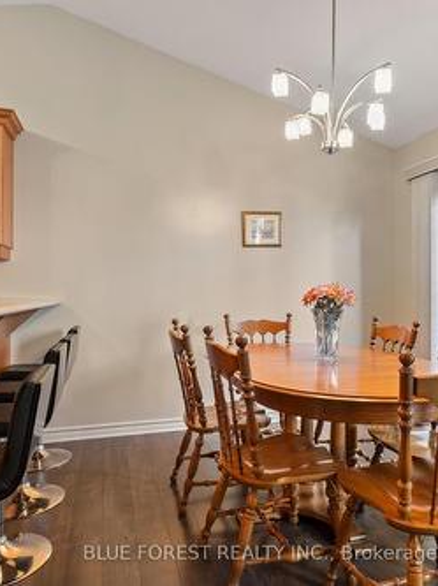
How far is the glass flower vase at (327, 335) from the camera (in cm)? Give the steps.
Opposite edges: (328, 308), (328, 361)
Actual span ≈ 25.9 cm
Span in pixels = 361 - 308 = 53 px
Focal length ≈ 490 px
Depth = focal length * actual span / span in pixels = 490 * 25.9 / 53 = 239.5 cm
